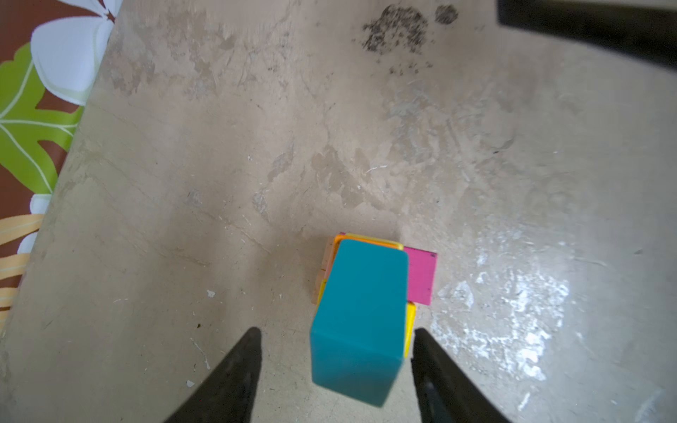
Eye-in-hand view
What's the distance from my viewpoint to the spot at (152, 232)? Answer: 9.2 inches
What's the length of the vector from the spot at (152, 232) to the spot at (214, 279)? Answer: 3.3 inches
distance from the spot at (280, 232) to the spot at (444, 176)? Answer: 5.6 inches
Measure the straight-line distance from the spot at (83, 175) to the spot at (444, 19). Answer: 15.6 inches
